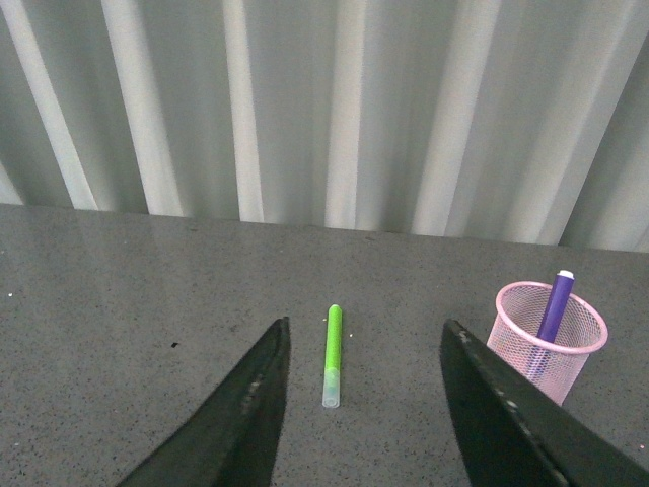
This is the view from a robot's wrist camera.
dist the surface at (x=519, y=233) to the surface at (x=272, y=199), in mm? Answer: Around 414 mm.
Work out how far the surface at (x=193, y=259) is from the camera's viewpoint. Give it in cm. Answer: Around 57.8 cm.
